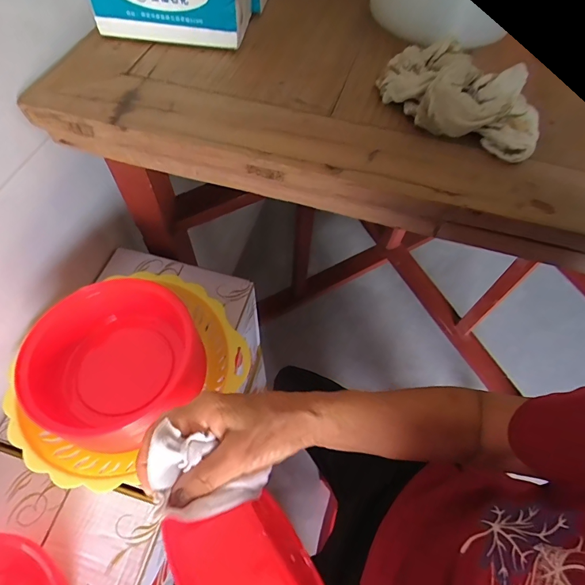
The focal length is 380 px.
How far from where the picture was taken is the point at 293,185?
0.356 m

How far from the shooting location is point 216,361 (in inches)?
18.98

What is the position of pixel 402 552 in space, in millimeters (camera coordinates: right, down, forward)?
(108, 255, 370)

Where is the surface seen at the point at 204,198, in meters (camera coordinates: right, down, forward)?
(-0.133, -0.142, 0.570)

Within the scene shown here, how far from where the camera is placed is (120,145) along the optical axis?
0.380m

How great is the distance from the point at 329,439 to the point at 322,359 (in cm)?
77.8

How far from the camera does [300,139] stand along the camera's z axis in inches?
13.72

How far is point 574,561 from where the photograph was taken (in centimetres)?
21.6

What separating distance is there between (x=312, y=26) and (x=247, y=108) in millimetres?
167

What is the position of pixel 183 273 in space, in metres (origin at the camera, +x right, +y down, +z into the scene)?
(-0.166, -0.029, 0.579)

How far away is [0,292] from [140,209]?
0.190m

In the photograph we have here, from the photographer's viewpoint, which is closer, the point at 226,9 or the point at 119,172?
the point at 226,9

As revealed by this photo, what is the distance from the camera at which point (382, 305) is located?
1.097m

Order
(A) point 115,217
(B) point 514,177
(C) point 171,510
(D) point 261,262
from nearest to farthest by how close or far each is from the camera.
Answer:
(C) point 171,510 → (B) point 514,177 → (A) point 115,217 → (D) point 261,262

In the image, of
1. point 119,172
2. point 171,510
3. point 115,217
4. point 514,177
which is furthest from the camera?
point 115,217

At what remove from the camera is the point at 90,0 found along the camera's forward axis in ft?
1.283

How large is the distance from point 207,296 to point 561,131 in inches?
16.74

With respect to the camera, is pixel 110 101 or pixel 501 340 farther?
pixel 501 340

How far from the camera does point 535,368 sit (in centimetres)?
125.5

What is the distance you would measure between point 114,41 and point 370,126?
303 mm

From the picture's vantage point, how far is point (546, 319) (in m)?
1.164

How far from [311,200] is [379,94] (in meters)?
0.131

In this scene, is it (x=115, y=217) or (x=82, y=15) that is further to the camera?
(x=115, y=217)
